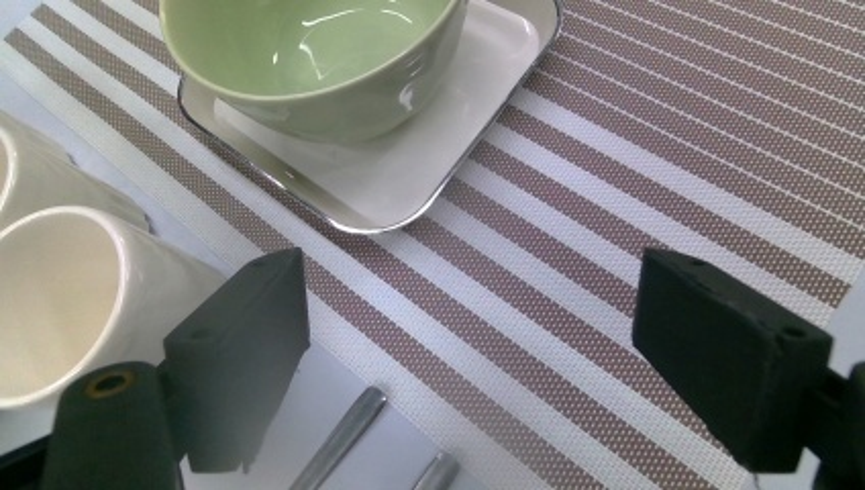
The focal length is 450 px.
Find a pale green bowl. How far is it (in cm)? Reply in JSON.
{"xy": [329, 66], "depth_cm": 22.1}
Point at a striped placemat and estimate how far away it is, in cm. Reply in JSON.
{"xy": [674, 137], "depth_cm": 19.3}
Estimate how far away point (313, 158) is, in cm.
21.2
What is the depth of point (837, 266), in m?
0.167
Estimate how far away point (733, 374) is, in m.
0.070
